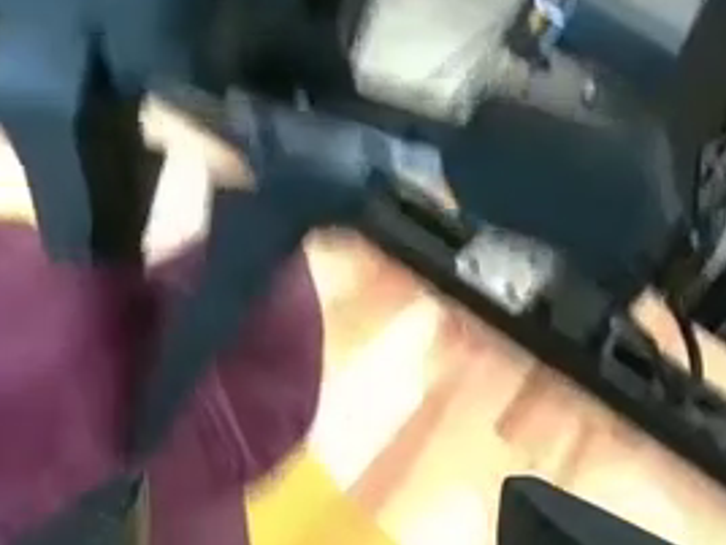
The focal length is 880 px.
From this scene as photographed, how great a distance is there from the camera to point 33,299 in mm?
190

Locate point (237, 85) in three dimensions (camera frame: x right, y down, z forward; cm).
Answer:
(-2.6, -3.7, 17.8)

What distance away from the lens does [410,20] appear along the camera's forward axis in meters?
3.310

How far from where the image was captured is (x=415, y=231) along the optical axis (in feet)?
2.090

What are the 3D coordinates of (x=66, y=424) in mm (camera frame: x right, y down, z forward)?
(-68, 35, 193)

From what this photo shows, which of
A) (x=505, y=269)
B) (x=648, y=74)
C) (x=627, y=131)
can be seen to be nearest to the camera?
(x=627, y=131)

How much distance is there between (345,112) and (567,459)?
40.0cm

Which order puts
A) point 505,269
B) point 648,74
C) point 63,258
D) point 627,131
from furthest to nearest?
1. point 648,74
2. point 505,269
3. point 63,258
4. point 627,131

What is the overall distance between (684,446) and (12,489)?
1.593 feet

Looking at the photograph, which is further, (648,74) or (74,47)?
(648,74)

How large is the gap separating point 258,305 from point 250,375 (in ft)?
0.127

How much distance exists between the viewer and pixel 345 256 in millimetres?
602

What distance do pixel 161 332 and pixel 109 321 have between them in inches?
0.53

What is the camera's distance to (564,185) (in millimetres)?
157

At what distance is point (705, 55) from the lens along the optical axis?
47.0 centimetres

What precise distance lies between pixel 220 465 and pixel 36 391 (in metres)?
0.059

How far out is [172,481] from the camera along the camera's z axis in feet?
0.721

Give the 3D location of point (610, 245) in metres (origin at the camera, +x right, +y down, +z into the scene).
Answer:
(0.041, -0.004, 0.155)

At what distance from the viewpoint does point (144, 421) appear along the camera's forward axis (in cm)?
19.9

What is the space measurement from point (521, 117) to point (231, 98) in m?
0.059

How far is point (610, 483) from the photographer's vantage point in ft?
1.747

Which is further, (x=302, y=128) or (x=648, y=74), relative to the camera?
(x=648, y=74)
